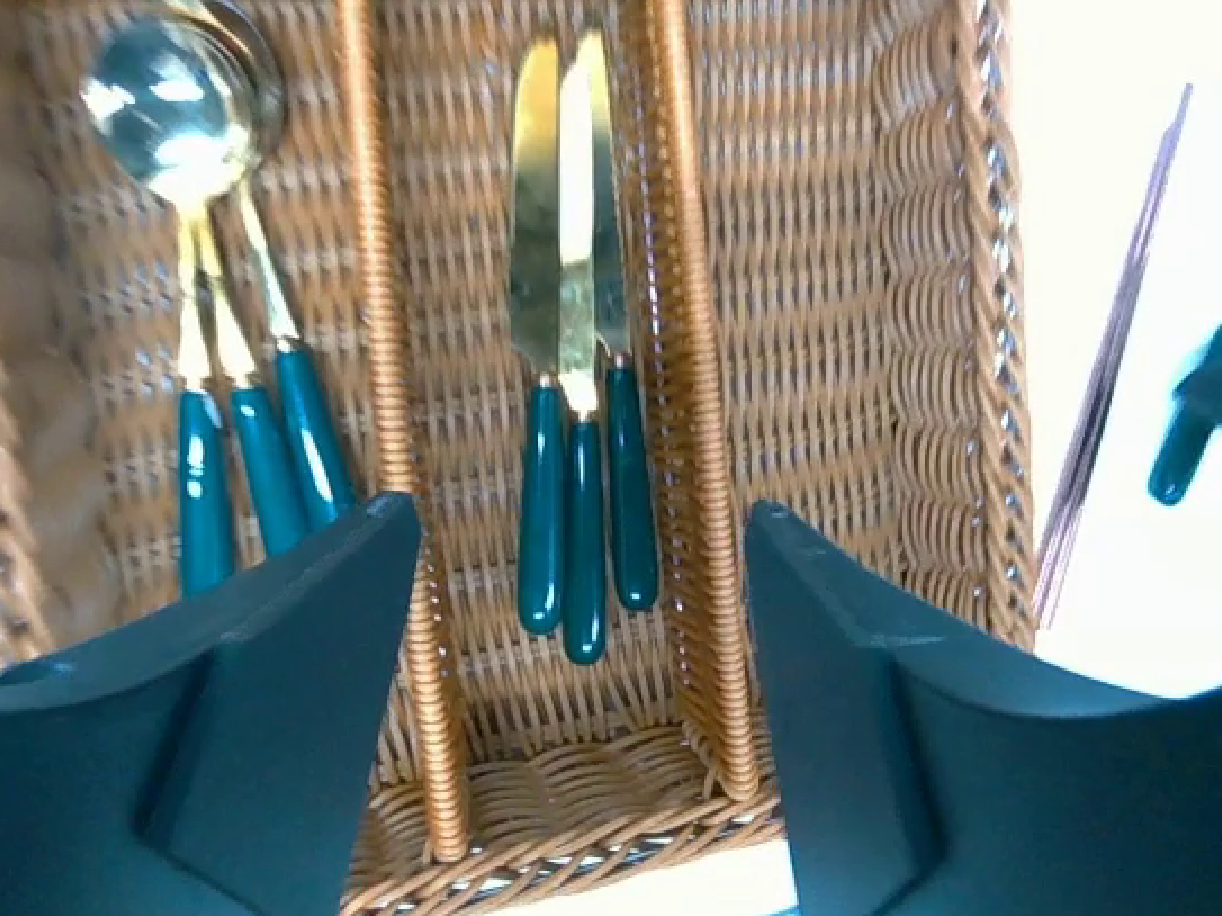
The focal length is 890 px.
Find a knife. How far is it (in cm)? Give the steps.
Position in the image: (536, 93)
Edge pixels: (531, 46), (540, 633)
Apparent size = √((540 − 531)² + (633 − 46)²) = 587 px
Physical size ≈ 18.5 cm
Distance from the camera = focal length × physical size ÷ apparent size = 890 × 18.5 ÷ 587 = 28.0 cm
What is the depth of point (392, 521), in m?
0.138
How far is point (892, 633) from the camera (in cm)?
8.7
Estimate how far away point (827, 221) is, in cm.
30.9
